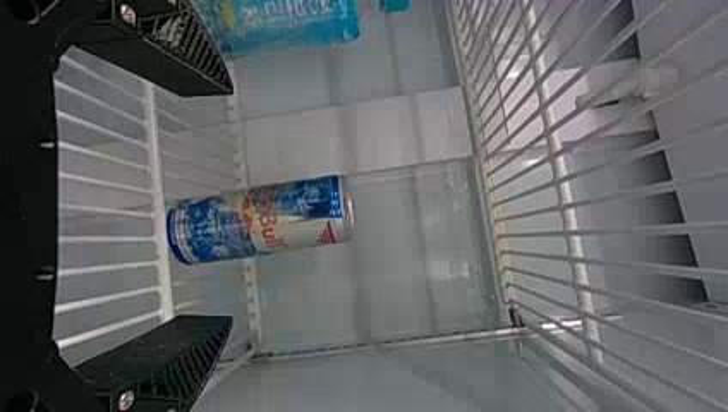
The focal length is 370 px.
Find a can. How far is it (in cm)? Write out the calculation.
Location: (272, 218)
Edge pixels: (169, 236), (352, 205)
Apparent size = sqrt((352 - 169)**2 + (236 - 205)**2) = 186 px
Physical size ~ 13.5 cm
Depth = focal length * physical size / apparent size = 370 * 13.5 / 186 = 26.9 cm
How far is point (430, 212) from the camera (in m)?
0.43
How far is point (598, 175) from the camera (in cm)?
42.2
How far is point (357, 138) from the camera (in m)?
0.43
